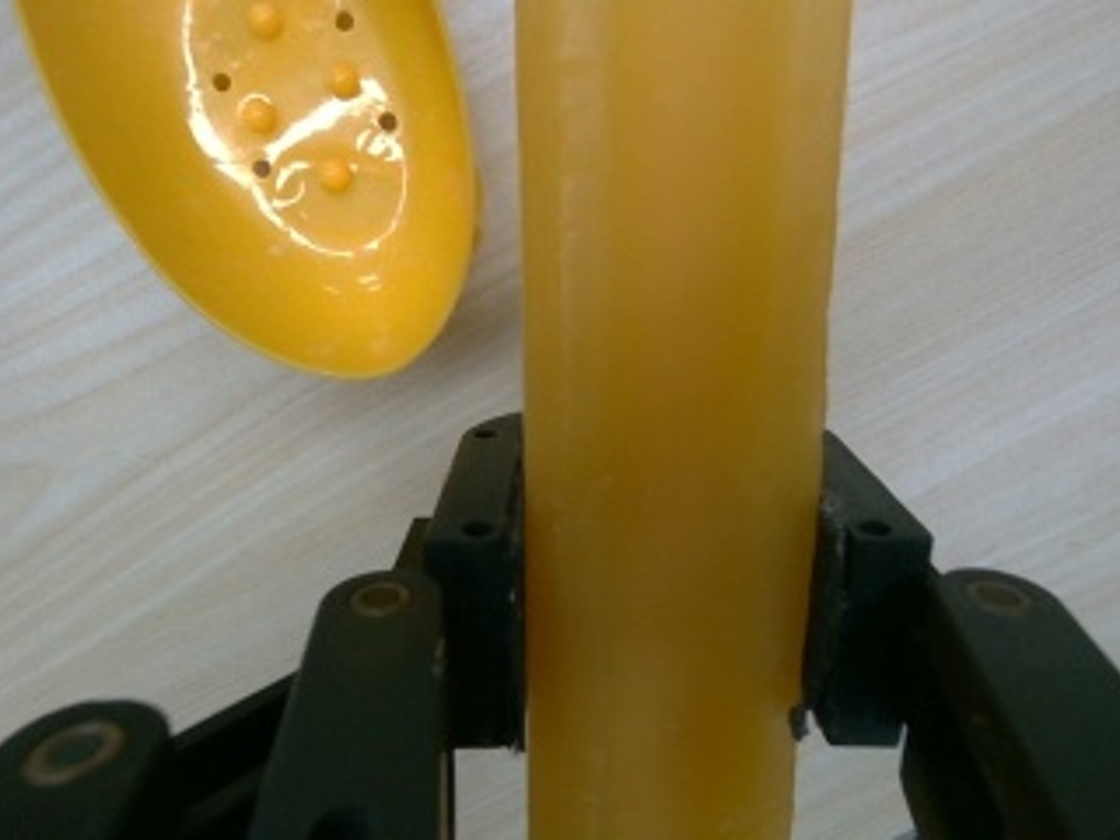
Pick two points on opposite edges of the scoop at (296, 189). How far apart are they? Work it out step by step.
True span ≈ 7.3 cm
Endpoints: (103, 189), (477, 189)
Span in the image = 477 - 103 = 374 px
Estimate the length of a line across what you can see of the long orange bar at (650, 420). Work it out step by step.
True span ≈ 3.1 cm
Endpoints: (526, 420), (820, 420)
Span in the image = 820 - 526 = 294 px
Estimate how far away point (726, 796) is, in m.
0.08
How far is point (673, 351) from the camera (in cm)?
7.2
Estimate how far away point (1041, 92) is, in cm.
21.0
